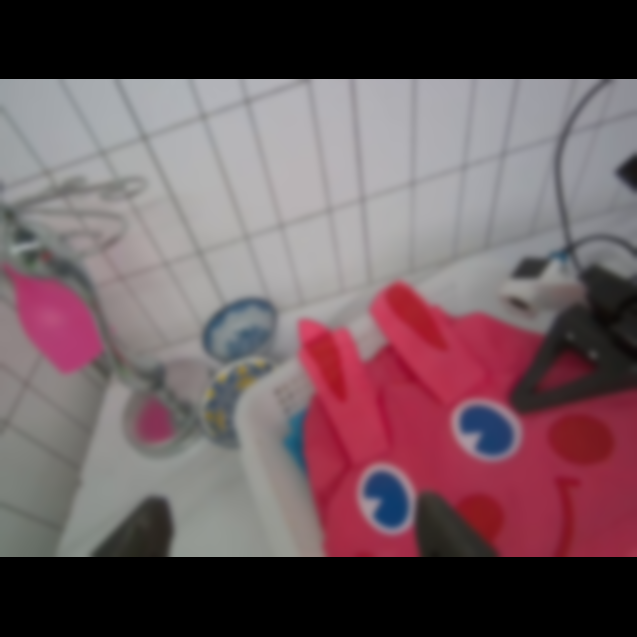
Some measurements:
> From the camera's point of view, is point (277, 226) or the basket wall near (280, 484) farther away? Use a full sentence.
Comparing the basket wall near (280, 484) with point (277, 226), the object at greater depth is point (277, 226).
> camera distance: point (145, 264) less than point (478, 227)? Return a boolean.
True
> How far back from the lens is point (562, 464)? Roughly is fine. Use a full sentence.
The scene depth at point (562, 464) is 10 inches.
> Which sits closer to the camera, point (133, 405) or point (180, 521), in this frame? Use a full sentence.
Depth-wise, of point (133, 405) and point (180, 521), the nearer is point (180, 521).
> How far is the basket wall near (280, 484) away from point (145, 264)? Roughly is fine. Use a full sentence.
The estimated distance from point (145, 264) to the basket wall near (280, 484) is 14 inches.
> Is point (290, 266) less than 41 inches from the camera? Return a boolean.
True
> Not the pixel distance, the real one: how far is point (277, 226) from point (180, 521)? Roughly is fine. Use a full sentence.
The direct distance between point (277, 226) and point (180, 521) works out to 15 inches.
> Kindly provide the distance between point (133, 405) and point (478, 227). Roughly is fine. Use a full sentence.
The distance from point (133, 405) to point (478, 227) is 25 inches.
